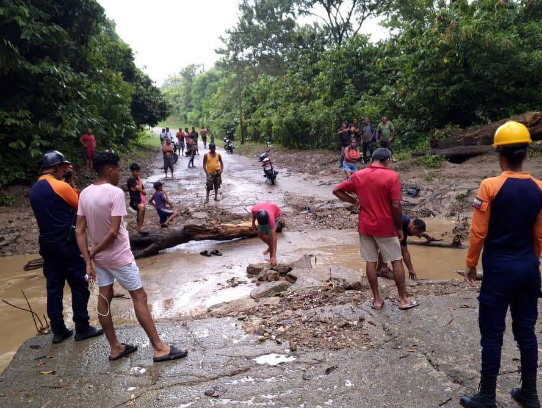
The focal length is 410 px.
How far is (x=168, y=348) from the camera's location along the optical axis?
3668 millimetres

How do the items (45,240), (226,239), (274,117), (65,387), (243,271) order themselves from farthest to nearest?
(274,117) → (226,239) → (243,271) → (45,240) → (65,387)

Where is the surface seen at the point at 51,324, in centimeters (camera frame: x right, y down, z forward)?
(-218, 121, 409)

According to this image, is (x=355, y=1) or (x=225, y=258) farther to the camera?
(x=355, y=1)

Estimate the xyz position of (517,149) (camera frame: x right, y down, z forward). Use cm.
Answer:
(160, -35, 263)

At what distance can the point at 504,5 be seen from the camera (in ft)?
56.4

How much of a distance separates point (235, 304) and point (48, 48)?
440 inches

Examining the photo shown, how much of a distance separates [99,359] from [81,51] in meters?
14.2

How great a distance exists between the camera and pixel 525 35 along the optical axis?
1651 cm

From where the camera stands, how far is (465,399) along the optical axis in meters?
2.78

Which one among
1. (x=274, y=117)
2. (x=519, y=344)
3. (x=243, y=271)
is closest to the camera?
(x=519, y=344)

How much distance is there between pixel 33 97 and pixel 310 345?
12105 millimetres

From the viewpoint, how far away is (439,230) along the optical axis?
9213 mm

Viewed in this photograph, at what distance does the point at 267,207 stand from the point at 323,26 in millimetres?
32145

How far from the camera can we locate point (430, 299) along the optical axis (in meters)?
4.73

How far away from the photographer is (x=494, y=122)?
1545 centimetres

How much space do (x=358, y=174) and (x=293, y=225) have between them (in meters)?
5.73

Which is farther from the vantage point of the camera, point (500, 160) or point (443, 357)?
point (443, 357)

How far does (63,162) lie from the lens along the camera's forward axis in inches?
168

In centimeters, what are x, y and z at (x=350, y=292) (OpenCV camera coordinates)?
(102, 114, 524)

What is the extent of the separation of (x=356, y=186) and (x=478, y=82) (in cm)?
1459

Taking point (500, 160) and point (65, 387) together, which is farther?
point (65, 387)

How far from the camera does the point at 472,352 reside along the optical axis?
350 centimetres
